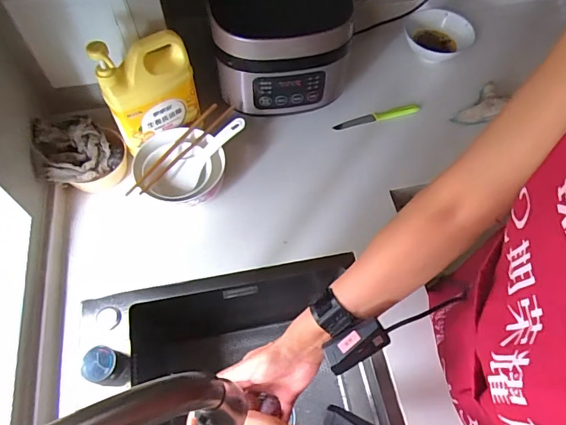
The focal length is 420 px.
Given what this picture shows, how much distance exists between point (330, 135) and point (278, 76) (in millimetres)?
179

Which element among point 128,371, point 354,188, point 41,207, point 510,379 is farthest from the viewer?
point 354,188

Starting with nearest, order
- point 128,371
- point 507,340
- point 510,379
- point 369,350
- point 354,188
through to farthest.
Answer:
point 510,379 → point 507,340 → point 369,350 → point 128,371 → point 354,188

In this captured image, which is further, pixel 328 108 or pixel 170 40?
pixel 328 108

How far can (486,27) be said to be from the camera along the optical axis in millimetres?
1121

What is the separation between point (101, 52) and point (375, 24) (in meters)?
0.67

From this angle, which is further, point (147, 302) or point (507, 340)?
point (147, 302)

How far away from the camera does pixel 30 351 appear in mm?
667

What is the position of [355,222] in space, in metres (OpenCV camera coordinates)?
(0.134, 0.019, 0.778)

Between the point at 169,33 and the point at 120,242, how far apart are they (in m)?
0.33

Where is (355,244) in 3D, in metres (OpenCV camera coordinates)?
(0.128, 0.056, 0.743)

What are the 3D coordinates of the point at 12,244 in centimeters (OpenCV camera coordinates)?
(-42.1, 5.0, 65.9)

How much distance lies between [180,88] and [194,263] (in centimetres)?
29.1

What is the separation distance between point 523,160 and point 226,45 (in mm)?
513

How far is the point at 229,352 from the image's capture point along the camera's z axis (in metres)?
0.83

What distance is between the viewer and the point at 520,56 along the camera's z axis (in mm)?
1177

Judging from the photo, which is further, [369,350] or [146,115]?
[146,115]

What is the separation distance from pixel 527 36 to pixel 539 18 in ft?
0.15

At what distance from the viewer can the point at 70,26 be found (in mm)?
646

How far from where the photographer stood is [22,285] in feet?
2.20

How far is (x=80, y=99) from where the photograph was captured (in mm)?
770

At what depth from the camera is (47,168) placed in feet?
2.29

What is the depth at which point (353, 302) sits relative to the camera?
18.55 inches
